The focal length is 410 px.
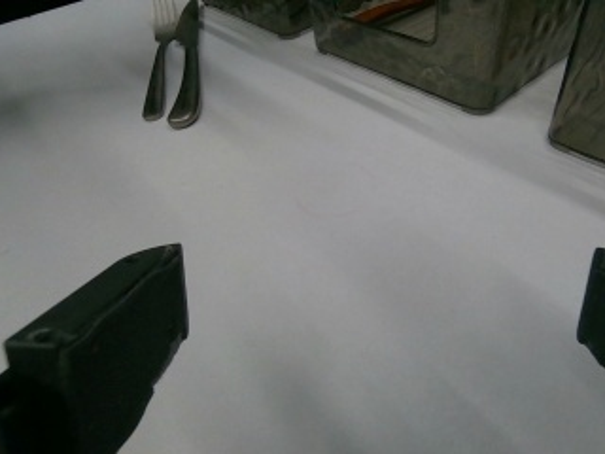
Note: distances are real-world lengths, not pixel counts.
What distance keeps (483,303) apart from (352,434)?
0.208 feet

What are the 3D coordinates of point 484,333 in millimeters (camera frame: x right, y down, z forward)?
(62, 36, 134)

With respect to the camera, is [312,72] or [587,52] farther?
[312,72]

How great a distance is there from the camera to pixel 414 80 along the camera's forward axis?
24.2 centimetres

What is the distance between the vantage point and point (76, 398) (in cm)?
5.5

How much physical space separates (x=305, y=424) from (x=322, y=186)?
11.1cm

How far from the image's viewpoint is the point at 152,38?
15.02 inches

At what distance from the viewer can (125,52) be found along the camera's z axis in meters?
0.369

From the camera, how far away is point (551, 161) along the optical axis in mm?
182

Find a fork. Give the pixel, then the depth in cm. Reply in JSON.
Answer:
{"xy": [155, 65], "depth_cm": 33.0}

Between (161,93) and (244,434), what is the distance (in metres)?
0.244

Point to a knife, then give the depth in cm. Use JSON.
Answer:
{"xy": [186, 70], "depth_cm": 31.0}

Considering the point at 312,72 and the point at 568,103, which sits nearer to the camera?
the point at 568,103

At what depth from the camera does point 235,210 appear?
202 millimetres

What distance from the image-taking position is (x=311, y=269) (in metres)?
0.168

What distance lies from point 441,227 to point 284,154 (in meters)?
0.097

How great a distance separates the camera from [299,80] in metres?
0.280

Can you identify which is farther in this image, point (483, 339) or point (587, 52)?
point (587, 52)

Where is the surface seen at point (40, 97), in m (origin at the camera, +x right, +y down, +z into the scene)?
(-0.199, -0.099, 0.332)
